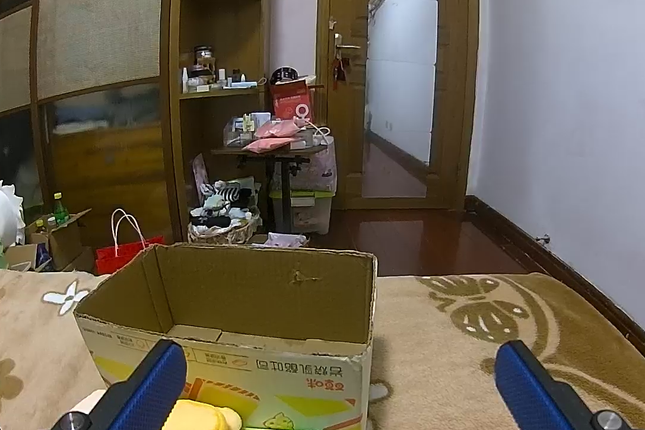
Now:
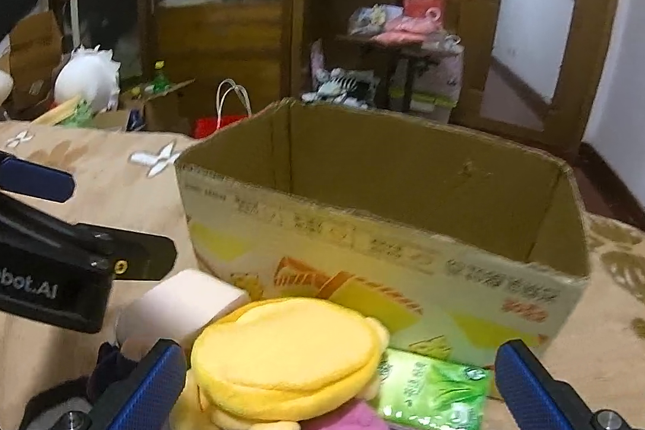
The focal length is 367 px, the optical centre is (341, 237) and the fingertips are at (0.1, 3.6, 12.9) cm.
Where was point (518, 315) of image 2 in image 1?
[323, 389]
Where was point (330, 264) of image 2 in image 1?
[189, 374]
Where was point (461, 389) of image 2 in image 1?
out of view
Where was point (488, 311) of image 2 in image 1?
[301, 390]
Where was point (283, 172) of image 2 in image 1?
[160, 302]
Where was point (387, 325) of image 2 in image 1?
[238, 411]
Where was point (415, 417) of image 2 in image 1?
out of view
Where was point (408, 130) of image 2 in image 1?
[246, 256]
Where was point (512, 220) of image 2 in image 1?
[344, 310]
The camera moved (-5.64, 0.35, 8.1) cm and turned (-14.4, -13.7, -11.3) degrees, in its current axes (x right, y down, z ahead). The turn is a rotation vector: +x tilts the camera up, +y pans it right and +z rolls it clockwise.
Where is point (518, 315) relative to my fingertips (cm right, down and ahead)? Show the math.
Same point in image 1: (323, 389)
Lens distortion: too large to triangulate
Estimated depth: about 16.3 cm
Right of the camera: about 8.7 cm
Down from the camera: about 3.9 cm
Offset = (right, down, depth) - fingertips = (8.7, 3.9, 16.3) - (0.1, 3.6, 12.9) = (8.6, 0.3, 3.4) cm
If I closed now, would that point be between the fingertips? no
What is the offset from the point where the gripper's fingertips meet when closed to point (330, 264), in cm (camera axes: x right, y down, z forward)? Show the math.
Same point in image 1: (189, 374)
Lens distortion: too large to triangulate
Estimated depth: about 19.5 cm
Right of the camera = (x - centre x) * depth / focal length = (330 - 341) * 19.5 / 367 = -0.6 cm
Down from the camera = (y - centre y) * depth / focal length = (264 - 237) * 19.5 / 367 = 1.4 cm
Offset = (right, down, depth) - fingertips = (-0.6, 1.4, 19.5) - (0.1, 3.6, 12.9) = (-0.7, -2.2, 6.6) cm
If I closed now, would that point be between the fingertips? no
